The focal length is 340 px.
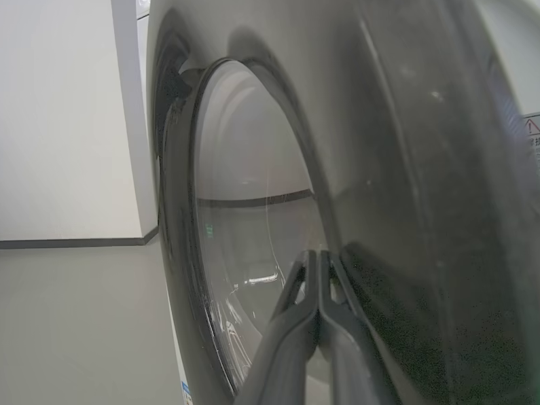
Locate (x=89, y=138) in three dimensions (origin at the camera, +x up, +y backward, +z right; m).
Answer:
(0.240, -1.337, -0.682)

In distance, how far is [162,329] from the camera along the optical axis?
901mm

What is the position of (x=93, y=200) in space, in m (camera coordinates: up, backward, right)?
(0.008, -1.401, -0.699)

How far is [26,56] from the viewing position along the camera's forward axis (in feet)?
4.12

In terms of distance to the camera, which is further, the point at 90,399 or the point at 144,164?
the point at 144,164

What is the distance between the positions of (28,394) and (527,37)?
3.182ft

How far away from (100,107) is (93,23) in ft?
0.94

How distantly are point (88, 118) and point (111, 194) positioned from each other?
0.29 meters

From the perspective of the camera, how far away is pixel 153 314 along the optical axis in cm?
96.8

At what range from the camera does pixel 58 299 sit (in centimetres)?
108.0

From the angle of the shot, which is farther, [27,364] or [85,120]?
[85,120]

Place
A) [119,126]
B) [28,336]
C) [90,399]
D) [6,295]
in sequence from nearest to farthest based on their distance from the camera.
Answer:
[90,399], [28,336], [6,295], [119,126]

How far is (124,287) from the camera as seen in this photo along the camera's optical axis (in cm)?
112.9

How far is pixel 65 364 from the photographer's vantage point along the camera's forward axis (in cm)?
79.6

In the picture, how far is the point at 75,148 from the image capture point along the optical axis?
4.419ft

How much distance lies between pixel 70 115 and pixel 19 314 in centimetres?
71.6

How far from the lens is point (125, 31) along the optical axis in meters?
1.27

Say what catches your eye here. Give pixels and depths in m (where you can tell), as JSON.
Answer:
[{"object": "white wall", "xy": [9, 98], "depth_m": 1.297}, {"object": "black-rimmed washing machine door", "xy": [403, 164]}]
